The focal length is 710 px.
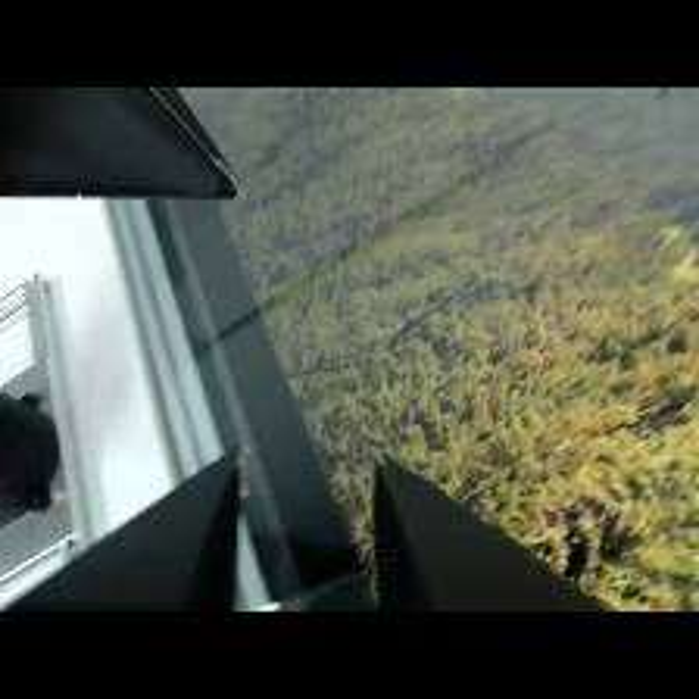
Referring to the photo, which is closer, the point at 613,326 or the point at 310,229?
the point at 613,326

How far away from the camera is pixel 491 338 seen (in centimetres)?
46.4

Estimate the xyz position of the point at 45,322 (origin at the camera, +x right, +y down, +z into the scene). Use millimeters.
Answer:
(-253, -64, 701)

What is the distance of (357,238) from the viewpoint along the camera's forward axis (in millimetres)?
562

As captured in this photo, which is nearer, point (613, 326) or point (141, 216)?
point (613, 326)

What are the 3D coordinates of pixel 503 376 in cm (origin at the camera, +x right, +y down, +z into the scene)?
(12.6, -0.7, 44.8)

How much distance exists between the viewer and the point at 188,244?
664 millimetres

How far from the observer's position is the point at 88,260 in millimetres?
731

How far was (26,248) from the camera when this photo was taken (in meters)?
0.804

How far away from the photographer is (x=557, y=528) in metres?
0.389

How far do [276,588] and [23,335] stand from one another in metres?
0.412

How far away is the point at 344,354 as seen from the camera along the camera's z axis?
51.9 cm

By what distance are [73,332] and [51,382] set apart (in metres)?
0.067

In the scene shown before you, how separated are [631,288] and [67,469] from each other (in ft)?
1.453

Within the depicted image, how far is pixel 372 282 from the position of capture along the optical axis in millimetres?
535

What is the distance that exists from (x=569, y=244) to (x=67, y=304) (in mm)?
479

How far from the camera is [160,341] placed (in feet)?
2.048

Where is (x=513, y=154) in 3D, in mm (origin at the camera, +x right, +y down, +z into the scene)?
(156, -174, 533)

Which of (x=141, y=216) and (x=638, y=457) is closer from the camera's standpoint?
(x=638, y=457)

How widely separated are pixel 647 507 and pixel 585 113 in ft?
0.982

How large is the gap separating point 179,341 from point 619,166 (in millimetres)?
361
